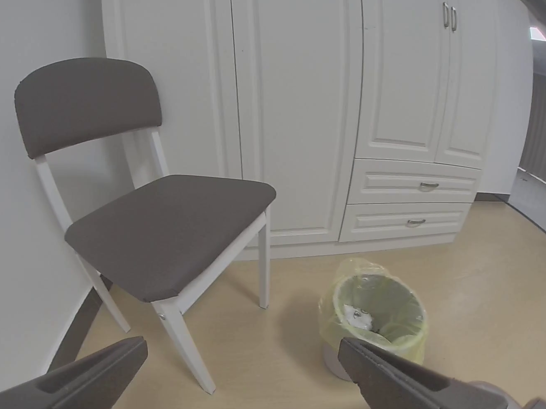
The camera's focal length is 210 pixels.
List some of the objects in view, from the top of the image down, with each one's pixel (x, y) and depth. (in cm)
1. brown chair: [164, 242], 32.8 cm
2. trash bin: [364, 302], 53.9 cm

